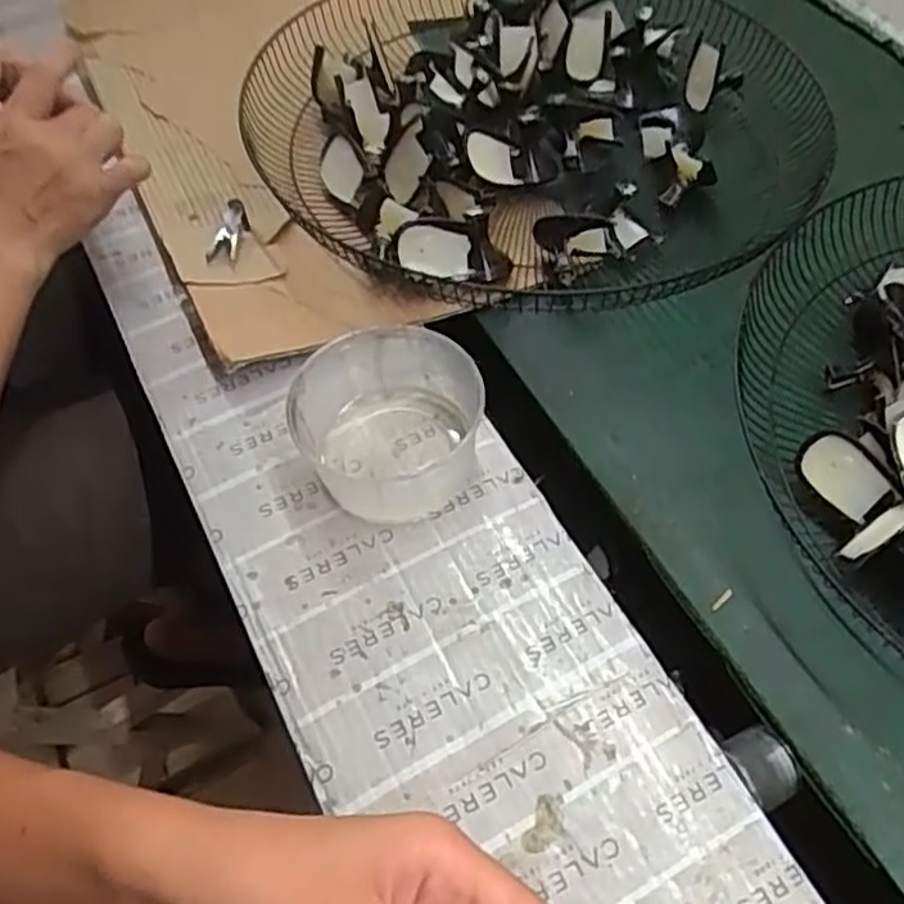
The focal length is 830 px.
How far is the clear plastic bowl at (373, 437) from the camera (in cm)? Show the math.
Opposite edges: (285, 415), (484, 415)
Physical size ~ 12.5 cm
Size in the image = 484 - 285 = 199 px
Distance from the camera = focal length * physical size / size in the image = 830 * 12.5 / 199 = 52.1 cm
